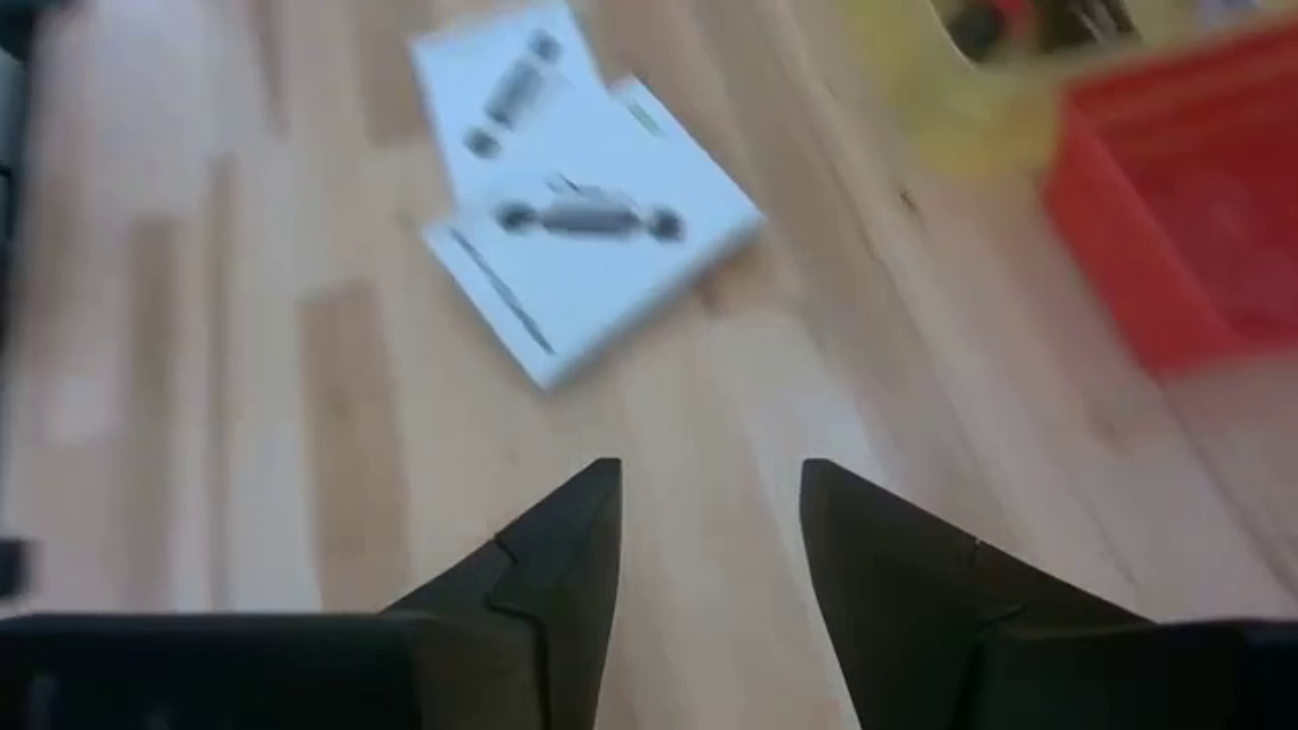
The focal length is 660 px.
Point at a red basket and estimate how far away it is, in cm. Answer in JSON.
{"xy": [1169, 193], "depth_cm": 27.8}
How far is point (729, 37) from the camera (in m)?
0.340
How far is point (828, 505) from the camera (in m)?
0.093
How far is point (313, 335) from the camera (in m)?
0.298
